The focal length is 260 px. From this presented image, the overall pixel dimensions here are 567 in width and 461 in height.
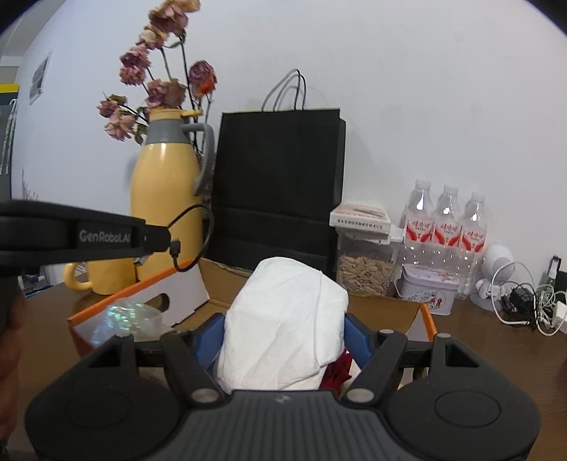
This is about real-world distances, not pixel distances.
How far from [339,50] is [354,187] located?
12.82 inches

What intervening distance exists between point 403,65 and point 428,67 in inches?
2.25

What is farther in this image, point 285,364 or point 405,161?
point 405,161

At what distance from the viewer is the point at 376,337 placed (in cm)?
10.3

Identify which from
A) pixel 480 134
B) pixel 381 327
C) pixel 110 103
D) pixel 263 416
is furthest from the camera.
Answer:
pixel 110 103

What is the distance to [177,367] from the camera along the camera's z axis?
67 millimetres

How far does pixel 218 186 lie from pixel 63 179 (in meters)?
1.040

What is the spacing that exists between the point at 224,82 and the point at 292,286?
632mm

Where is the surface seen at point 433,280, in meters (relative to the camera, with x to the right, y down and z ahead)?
(0.255, 0.043, 0.397)

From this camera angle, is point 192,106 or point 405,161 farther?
point 405,161

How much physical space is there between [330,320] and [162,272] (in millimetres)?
259

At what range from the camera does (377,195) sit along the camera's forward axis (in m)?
0.523

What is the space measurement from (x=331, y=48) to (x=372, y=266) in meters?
0.489

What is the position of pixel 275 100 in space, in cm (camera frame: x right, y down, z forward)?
(-1.9, -35.8, 53.2)

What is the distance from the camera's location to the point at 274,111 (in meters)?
0.445

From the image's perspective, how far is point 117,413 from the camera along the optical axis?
42 mm

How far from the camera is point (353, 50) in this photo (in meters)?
0.440

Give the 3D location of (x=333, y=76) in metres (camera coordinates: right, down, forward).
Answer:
(0.109, -0.393, 0.474)

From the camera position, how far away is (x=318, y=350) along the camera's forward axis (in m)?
0.118

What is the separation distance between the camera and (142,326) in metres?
0.184

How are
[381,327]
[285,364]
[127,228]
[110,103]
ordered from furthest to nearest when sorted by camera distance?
[110,103]
[381,327]
[285,364]
[127,228]

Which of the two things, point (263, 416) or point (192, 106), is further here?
point (192, 106)

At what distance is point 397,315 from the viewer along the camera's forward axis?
30.4 cm
